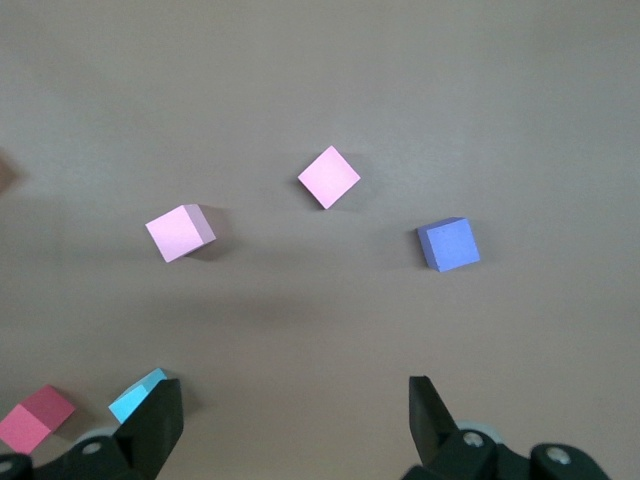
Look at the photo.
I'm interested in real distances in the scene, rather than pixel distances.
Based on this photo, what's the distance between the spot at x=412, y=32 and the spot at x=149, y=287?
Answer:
That's roughly 0.540 m.
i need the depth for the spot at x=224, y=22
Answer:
I'd estimate 0.547 m.
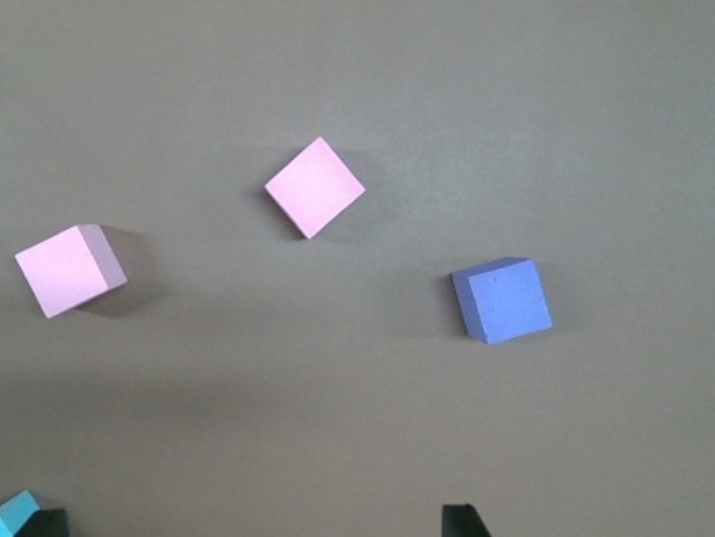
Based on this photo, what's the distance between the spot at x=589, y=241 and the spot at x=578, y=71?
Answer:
That's roughly 0.155 m.
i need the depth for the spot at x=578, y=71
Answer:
I'd estimate 0.596 m.
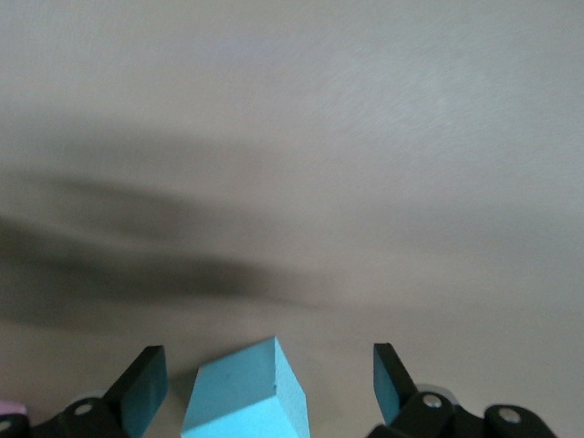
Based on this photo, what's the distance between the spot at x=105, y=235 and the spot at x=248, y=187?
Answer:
That's roughly 0.095 m.
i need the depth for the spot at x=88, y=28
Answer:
I'd estimate 0.187 m.
